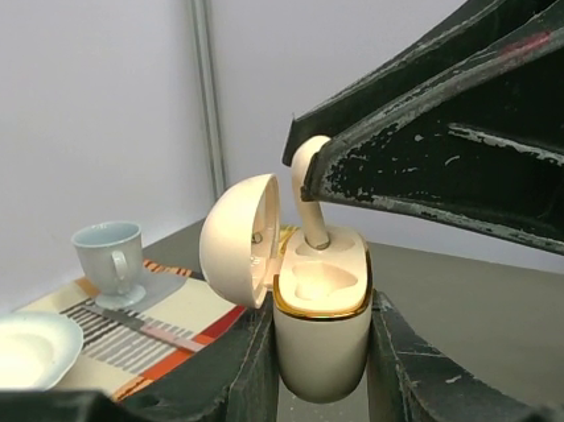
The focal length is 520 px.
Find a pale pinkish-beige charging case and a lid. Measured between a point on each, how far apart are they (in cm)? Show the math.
Pale pinkish-beige charging case: at (320, 286), depth ≈ 12.2 cm
Lid: at (241, 231), depth ≈ 11.2 cm
Offset across the image ≈ 2.2 cm
Depth offset = 12.2 - 11.2 = 1.0 cm
Distance = √(offset across the image² + depth offset²) = √(2.2² + 1.0²) = 2.4 cm
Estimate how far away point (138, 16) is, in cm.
82.4
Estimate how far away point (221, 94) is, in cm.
97.0
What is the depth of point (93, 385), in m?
0.522
